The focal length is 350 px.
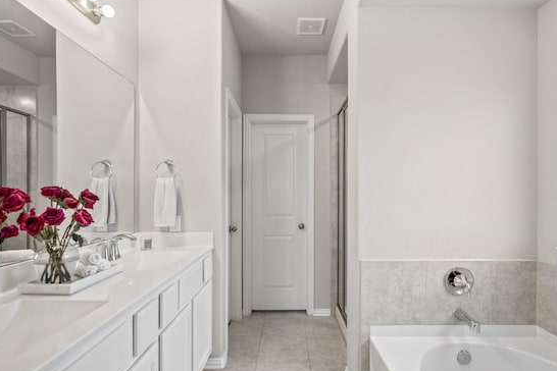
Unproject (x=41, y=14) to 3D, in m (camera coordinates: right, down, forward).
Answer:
(-1.06, -0.77, 1.62)

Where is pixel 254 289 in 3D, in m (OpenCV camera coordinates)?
(-0.24, 1.06, 3.54)

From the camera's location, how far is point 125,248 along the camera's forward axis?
2.27m

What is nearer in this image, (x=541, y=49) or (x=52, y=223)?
(x=52, y=223)

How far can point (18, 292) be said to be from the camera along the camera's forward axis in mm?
1329

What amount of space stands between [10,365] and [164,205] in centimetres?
158

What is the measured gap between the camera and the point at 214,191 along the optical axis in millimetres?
2448

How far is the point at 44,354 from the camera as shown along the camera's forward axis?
0.84m

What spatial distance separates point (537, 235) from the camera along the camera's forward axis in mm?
1969

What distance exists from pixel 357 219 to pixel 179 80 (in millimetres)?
1553

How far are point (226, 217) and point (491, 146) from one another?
1.79 meters

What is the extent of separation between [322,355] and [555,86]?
229 centimetres

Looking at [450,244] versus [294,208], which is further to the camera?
[294,208]

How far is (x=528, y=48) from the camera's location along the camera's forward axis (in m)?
1.99

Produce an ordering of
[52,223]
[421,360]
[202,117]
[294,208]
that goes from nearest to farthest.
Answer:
[52,223] → [421,360] → [202,117] → [294,208]

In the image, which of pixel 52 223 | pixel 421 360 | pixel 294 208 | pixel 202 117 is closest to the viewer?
pixel 52 223

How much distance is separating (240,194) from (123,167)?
1.34 m

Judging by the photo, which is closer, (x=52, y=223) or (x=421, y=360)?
(x=52, y=223)

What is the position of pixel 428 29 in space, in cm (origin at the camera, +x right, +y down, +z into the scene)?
(86, -90, 200)

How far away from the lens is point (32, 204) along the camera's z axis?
1.51 metres

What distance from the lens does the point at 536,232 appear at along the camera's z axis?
1972 mm

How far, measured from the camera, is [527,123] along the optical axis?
1.99m

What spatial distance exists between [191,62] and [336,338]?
2.44 meters
